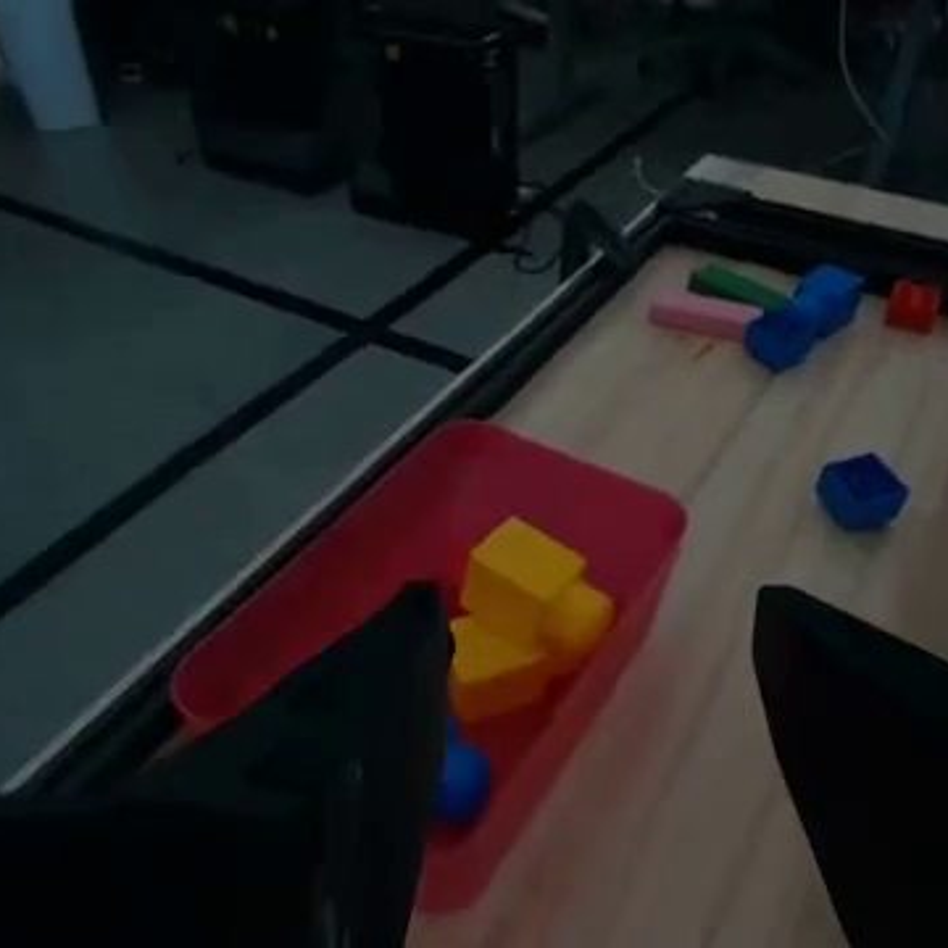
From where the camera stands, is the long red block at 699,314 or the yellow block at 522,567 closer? the yellow block
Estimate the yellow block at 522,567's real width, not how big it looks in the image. about 3.7 centimeters
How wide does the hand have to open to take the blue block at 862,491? about 3.8 centimeters
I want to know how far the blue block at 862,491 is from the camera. about 43.7 centimeters
